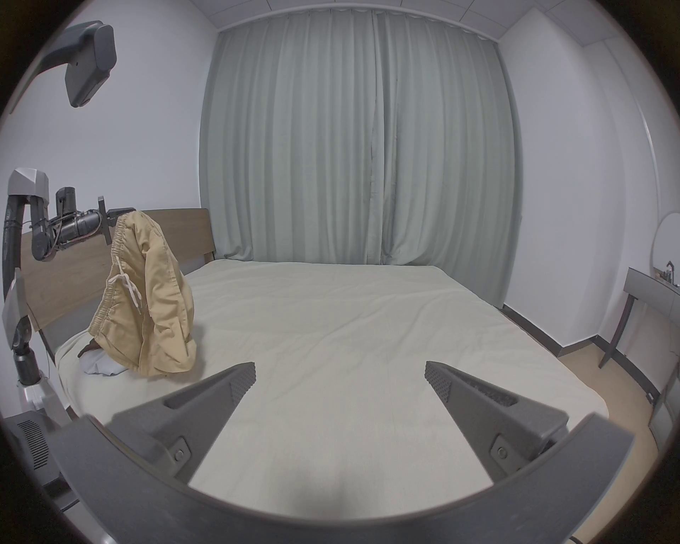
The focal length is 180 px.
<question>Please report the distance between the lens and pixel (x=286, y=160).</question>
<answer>1269 millimetres</answer>
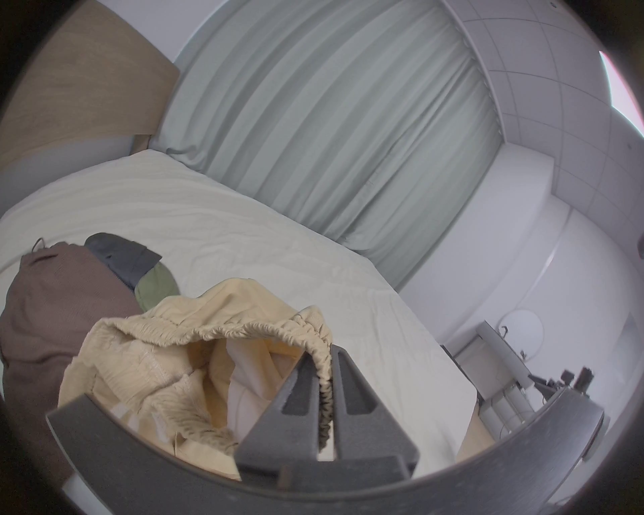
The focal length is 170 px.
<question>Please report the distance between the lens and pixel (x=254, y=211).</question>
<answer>890 millimetres</answer>
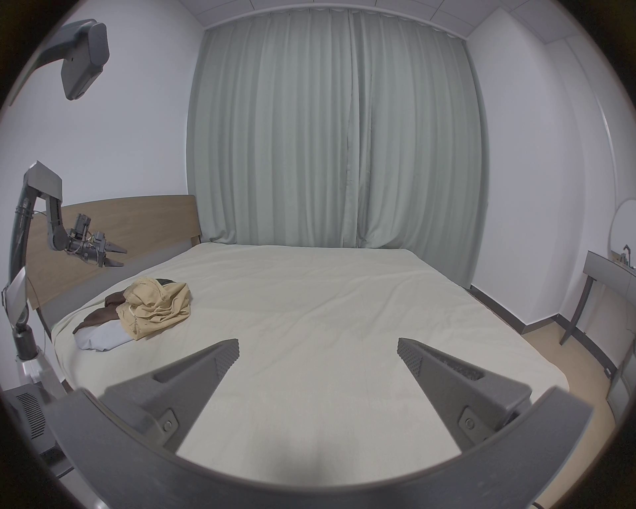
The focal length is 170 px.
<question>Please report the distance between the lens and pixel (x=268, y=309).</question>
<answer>600 millimetres</answer>
